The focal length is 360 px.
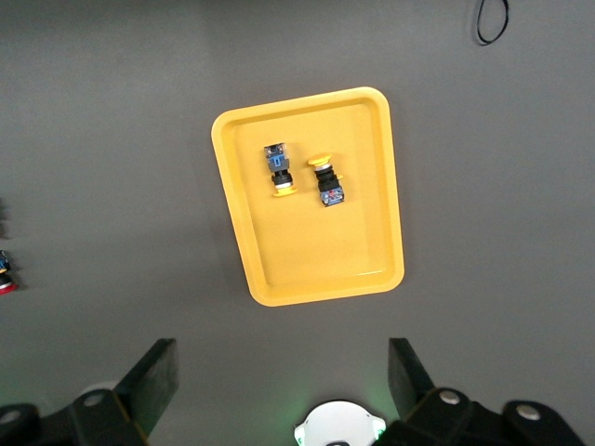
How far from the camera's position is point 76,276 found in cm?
66.1

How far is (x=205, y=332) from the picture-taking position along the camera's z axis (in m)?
0.69

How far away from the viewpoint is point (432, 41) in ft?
1.68

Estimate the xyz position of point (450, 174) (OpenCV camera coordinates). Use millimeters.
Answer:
(240, -80, 573)

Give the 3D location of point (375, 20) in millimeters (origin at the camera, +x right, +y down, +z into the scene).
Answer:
(107, -290, 508)

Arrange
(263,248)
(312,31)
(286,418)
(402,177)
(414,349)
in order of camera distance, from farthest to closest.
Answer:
1. (286,418)
2. (414,349)
3. (263,248)
4. (402,177)
5. (312,31)

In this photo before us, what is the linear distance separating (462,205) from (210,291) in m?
0.46

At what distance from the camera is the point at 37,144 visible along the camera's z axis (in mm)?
585

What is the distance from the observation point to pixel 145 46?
0.53 metres

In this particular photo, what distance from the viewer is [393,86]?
1.755ft

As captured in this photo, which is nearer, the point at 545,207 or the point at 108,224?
the point at 545,207

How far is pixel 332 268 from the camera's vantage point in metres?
0.63

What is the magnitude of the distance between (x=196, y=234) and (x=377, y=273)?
32.3 cm

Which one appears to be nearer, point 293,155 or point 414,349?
point 293,155

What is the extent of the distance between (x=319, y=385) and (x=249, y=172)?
1.462 feet

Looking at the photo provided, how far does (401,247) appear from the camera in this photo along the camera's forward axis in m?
0.59

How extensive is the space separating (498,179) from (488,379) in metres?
0.40

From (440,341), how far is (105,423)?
2.243ft

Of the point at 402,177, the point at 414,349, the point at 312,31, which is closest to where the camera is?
the point at 312,31

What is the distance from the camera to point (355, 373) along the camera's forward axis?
2.316 ft

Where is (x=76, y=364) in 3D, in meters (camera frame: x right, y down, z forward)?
(-0.456, 0.287, 0.727)

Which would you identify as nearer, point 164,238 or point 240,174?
point 240,174

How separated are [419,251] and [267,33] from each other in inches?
16.64
